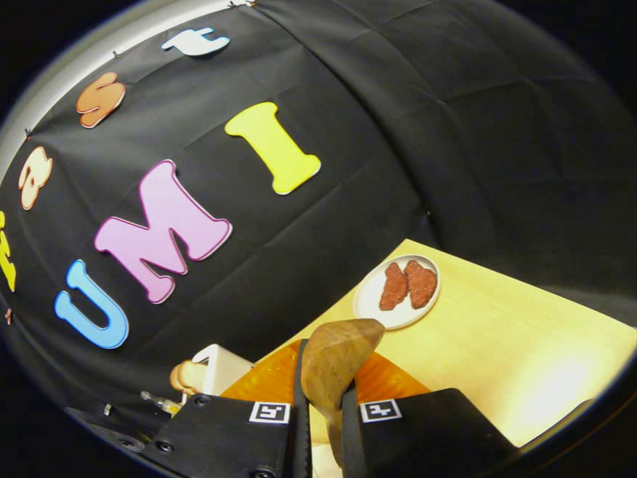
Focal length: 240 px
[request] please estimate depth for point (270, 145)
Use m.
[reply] 0.635 metres
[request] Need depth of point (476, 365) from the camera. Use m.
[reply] 0.247 metres
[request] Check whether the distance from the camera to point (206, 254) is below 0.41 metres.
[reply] no
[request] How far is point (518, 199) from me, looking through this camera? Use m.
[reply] 0.530 metres
